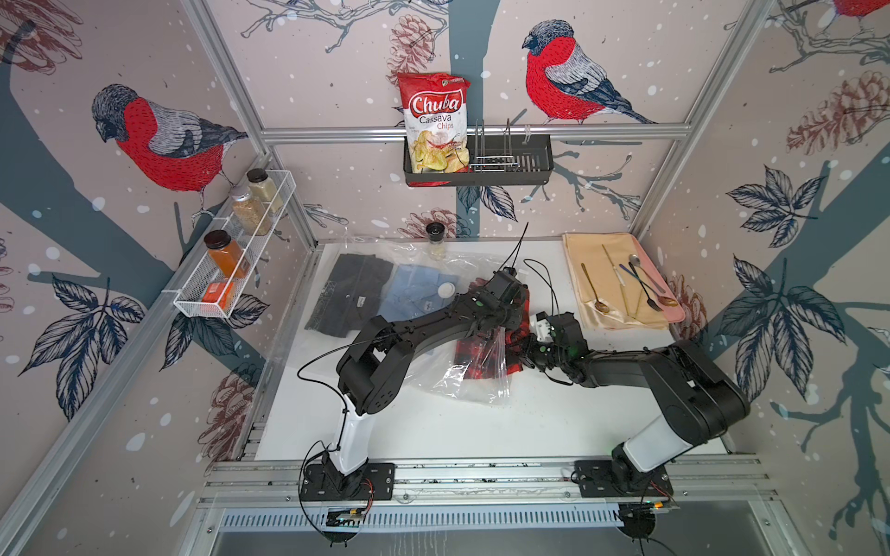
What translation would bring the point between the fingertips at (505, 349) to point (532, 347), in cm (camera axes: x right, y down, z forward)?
5.2, -2.6, -8.9
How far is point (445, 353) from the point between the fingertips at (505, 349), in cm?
16.9
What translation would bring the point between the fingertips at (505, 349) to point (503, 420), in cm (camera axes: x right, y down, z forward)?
-1.9, 15.4, -8.8
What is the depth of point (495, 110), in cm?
95.2
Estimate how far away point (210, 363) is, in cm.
78.0
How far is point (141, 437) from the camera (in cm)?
61.0
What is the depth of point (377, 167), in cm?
107.9
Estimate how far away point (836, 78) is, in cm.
59.7
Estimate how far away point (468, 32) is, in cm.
80.9
